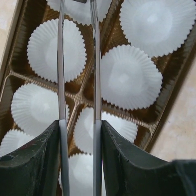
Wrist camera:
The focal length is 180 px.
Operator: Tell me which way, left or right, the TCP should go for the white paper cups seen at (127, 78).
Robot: right
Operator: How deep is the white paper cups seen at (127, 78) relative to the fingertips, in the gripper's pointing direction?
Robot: 10.0 centimetres
